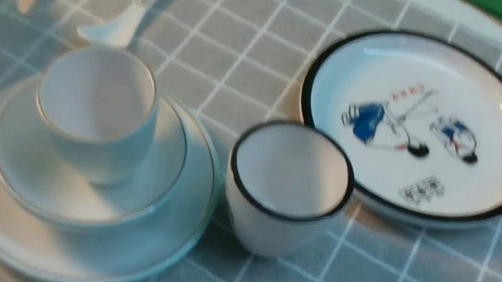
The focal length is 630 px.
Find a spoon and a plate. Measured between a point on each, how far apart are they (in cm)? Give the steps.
Spoon: at (111, 34), depth ≈ 51.2 cm
Plate: at (428, 120), depth ≈ 51.4 cm
Gap across the image ≈ 26.8 cm
Depth gap = 51.4 − 51.2 = 0.2 cm
Straight-line distance = √(gap across the image² + depth gap²) = √(26.8² + 0.2²) = 26.8 cm
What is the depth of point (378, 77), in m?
0.531
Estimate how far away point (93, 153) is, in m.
0.380
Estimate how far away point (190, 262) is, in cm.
43.1
